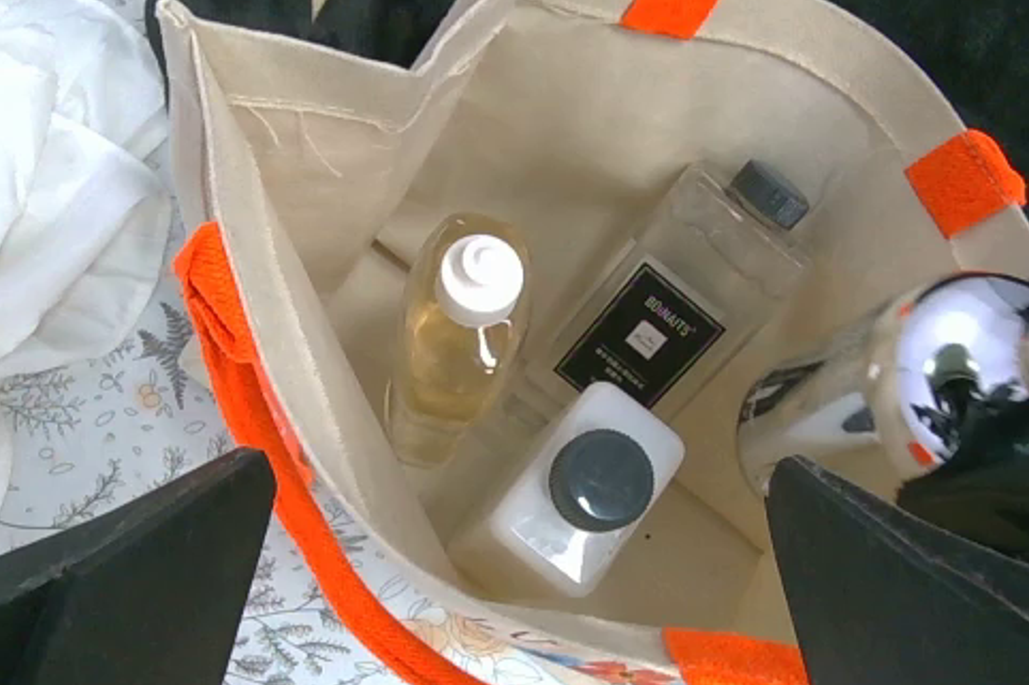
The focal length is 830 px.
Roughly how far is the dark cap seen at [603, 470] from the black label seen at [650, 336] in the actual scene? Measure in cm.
13.0 centimeters

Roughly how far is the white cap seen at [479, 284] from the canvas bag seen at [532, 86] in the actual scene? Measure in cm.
9.3 centimeters

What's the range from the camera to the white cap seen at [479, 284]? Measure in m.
0.293 meters

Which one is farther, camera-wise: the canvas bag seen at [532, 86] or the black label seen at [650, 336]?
the black label

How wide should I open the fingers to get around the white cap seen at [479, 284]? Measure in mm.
30 millimeters

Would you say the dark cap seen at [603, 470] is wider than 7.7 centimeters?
no

